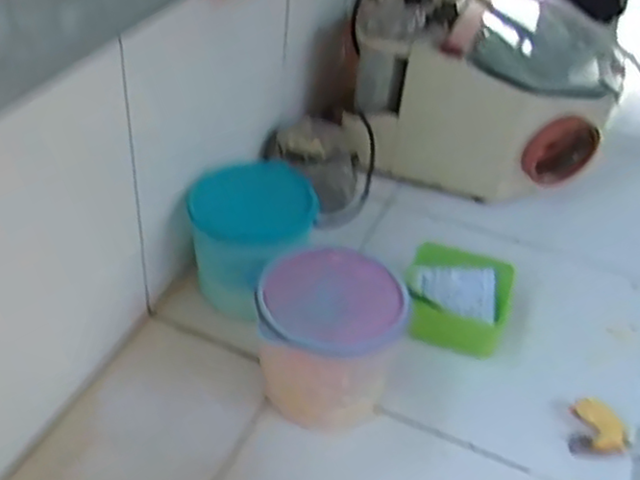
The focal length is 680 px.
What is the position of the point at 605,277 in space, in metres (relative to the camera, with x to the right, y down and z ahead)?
(0.431, 0.059, 1.105)

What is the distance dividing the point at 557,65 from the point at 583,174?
0.808 ft

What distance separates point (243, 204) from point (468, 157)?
0.428 metres

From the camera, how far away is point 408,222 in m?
1.139

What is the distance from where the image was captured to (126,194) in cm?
75.5

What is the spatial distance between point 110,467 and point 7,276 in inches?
8.77

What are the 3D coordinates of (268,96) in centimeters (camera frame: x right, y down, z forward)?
(-8.2, -22.3, 105.2)

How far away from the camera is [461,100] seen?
3.476 ft

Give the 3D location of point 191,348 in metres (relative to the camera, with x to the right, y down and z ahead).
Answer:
(-0.160, 0.135, 0.822)

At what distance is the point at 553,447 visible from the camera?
0.807m

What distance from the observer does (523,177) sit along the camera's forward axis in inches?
43.88

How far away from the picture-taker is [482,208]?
1.157 metres

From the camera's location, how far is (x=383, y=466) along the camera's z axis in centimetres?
80.4

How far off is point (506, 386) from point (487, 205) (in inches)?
15.07

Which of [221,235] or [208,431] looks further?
[221,235]

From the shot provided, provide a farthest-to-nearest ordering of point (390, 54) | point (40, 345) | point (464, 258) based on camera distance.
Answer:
point (390, 54)
point (464, 258)
point (40, 345)

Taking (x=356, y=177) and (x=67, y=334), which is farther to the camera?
(x=356, y=177)

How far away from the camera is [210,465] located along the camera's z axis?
747mm

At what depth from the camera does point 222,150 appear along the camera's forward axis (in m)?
1.033

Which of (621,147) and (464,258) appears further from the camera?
(621,147)

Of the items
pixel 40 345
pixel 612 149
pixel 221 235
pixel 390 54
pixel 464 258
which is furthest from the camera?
pixel 612 149

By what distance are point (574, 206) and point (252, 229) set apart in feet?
1.915

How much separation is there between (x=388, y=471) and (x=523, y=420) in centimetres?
16.7
